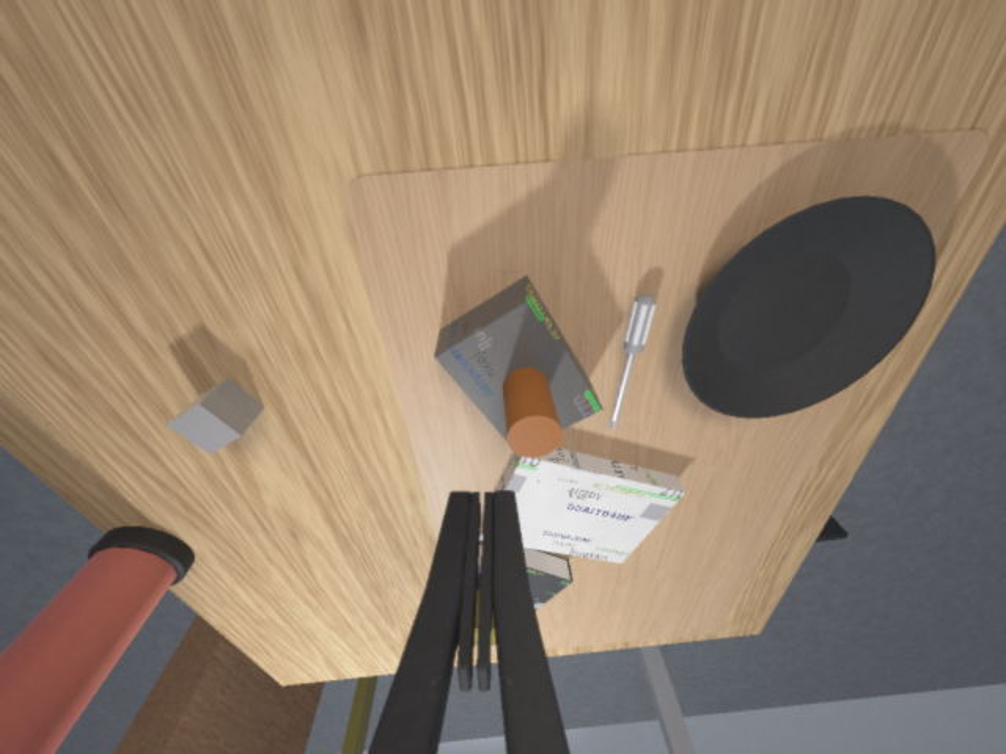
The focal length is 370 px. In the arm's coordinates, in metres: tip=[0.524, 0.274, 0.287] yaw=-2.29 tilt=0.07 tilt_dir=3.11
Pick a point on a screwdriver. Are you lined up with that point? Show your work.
Screwdriver: pixel (634, 343)
Going straight down, the gripper lands at: (481, 274)
Error right in the picture ≈ 0.115 m
Error up in the picture ≈ -0.049 m
Picture right, in the arm's axes = (cos(yaw), sin(yaw)) = (cos(-2.29), sin(-2.29)) = (-0.659, -0.752)
Picture up, in the arm's axes = (-sin(yaw), cos(yaw)) = (0.752, -0.659)
Move = error right × picture right + error up × picture up = 0.115 × (-0.659, -0.752) + (-0.049) × (0.752, -0.659) = (-0.113, -0.054) m
Goal = tip + move = (0.524, 0.274) + (-0.113, -0.054) = (0.411, 0.220) m
Distance to move = √((-0.113)² + (-0.054)²) = 0.125 m
Lined up (within 0.02 m)? 0.125 ≥ 0.02, so no
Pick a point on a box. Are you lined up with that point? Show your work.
Box: pixel (510, 347)
Going straight down, the gripper lands at: (481, 274)
Error right in the picture ≈ 0.018 m
Error up in the picture ≈ -0.036 m
Picture right, in the arm's axes = (cos(yaw), sin(yaw)) = (cos(-2.29), sin(-2.29)) = (-0.659, -0.752)
Picture up, in the arm's axes = (-sin(yaw), cos(yaw)) = (0.752, -0.659)
Move = error right × picture right + error up × picture up = 0.018 × (-0.659, -0.752) + (-0.036) × (0.752, -0.659) = (-0.039, 0.010) m
Goal = tip + move = (0.524, 0.274) + (-0.039, 0.010) = (0.485, 0.284) m
Distance to move = √((-0.039)² + 0.010²) = 0.040 m
Lined up (within 0.02 m)? 0.040 ≥ 0.02, so no
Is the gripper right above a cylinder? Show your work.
Cylinder: pixel (530, 413)
Going straight down, the gripper lands at: (481, 274)
Error right in the picture ≈ 0.026 m
Error up in the picture ≈ -0.051 m
Picture right, in the arm's axes = (cos(yaw), sin(yaw)) = (cos(-2.29), sin(-2.29)) = (-0.659, -0.752)
Picture up, in the arm's axes = (-sin(yaw), cos(yaw)) = (0.752, -0.659)
Move = error right × picture right + error up × picture up = 0.026 × (-0.659, -0.752) + (-0.051) × (0.752, -0.659) = (-0.055, 0.014) m
Goal = tip + move = (0.524, 0.274) + (-0.055, 0.014) = (0.469, 0.288) m
Distance to move = √((-0.055)² + 0.014²) = 0.057 m
Lined up (within 0.02 m)? 0.057 ≥ 0.02, so no
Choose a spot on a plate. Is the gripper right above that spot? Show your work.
Plate: pixel (808, 307)
Going straight down, the gripper lands at: (481, 274)
Error right in the picture ≈ 0.253 m
Error up in the picture ≈ -0.027 m
Picture right, in the arm's axes = (cos(yaw), sin(yaw)) = (cos(-2.29), sin(-2.29)) = (-0.659, -0.752)
Picture up, in the arm's axes = (-sin(yaw), cos(yaw)) = (0.752, -0.659)
Move = error right × picture right + error up × picture up = 0.253 × (-0.659, -0.752) + (-0.027) × (0.752, -0.659) = (-0.187, -0.172) m
Goal = tip + move = (0.524, 0.274) + (-0.187, -0.172) = (0.337, 0.102) m
Distance to move = √((-0.187)² + (-0.172)²) = 0.254 m
Lined up (within 0.02 m)? 0.254 ≥ 0.02, so no
